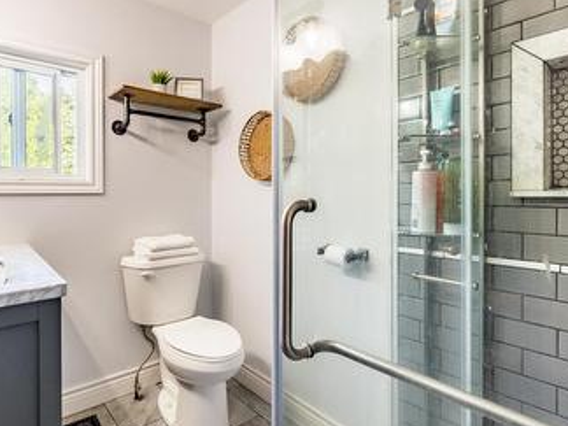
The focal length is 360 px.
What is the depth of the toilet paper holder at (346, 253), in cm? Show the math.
Edge pixels: (316, 252), (369, 259)
Real size ≈ 17.6 cm
Apparent size = √((369 - 316)² + (259 - 252)²) = 53 px
Depth = focal length · real size / apparent size = 360 · 17.6 / 53 = 119.5 cm
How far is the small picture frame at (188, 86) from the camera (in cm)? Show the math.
Edge pixels: (173, 88), (204, 88)
Real size ≈ 18.0 cm
Apparent size = 204 - 173 = 31 px
Depth = focal length · real size / apparent size = 360 · 18.0 / 31 = 209.0 cm
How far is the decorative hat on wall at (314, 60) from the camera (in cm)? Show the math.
Edge pixels: (314, 15), (314, 103)
Real size ≈ 27.9 cm
Apparent size = 103 - 15 = 88 px
Depth = focal length · real size / apparent size = 360 · 27.9 / 88 = 114.1 cm
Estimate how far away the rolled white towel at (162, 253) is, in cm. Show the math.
Edge pixels: (134, 256), (199, 251)
Real size ≈ 34.1 cm
Apparent size = √((199 - 134)² + (256 - 251)²) = 65 px
Depth = focal length · real size / apparent size = 360 · 34.1 / 65 = 188.9 cm
